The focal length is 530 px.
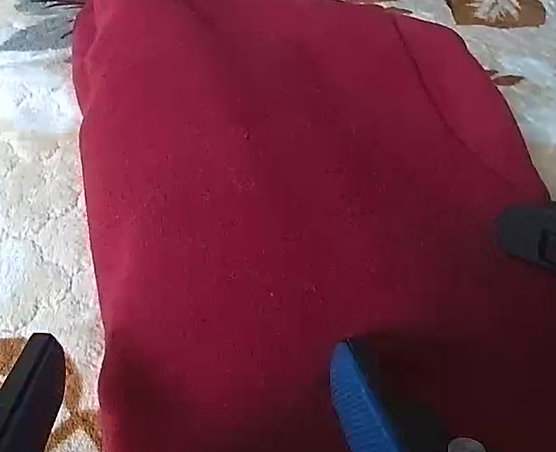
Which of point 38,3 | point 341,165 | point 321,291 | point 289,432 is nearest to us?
point 289,432

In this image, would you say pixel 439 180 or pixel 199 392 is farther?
pixel 439 180

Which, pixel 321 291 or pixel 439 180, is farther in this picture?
pixel 439 180

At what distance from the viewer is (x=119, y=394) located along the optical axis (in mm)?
116

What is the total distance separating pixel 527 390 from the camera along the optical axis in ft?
0.45

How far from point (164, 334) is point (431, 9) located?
368mm

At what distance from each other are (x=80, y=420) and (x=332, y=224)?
0.331 ft

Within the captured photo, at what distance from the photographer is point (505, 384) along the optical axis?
0.444 feet

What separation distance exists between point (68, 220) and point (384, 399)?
5.91 inches

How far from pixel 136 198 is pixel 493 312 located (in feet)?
0.36

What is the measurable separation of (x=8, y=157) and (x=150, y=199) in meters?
0.10

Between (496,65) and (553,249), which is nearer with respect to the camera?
(553,249)

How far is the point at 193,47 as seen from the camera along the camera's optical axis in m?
0.18

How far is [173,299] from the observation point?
129mm

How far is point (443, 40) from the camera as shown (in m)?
0.24

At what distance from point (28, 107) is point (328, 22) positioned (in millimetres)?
146

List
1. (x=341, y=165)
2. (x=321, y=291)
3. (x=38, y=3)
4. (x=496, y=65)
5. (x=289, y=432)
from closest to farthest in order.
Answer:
(x=289, y=432)
(x=321, y=291)
(x=341, y=165)
(x=38, y=3)
(x=496, y=65)

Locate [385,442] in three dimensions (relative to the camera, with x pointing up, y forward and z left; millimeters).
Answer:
(-37, 85, -20)

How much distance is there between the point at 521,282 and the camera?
0.509 ft

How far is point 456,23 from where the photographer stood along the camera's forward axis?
38.9 centimetres

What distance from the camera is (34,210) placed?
0.20 meters

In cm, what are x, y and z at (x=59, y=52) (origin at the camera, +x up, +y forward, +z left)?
(9.4, 25.5, 11.5)

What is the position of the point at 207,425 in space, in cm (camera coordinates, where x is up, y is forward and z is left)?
(-4.5, 11.2, 1.5)
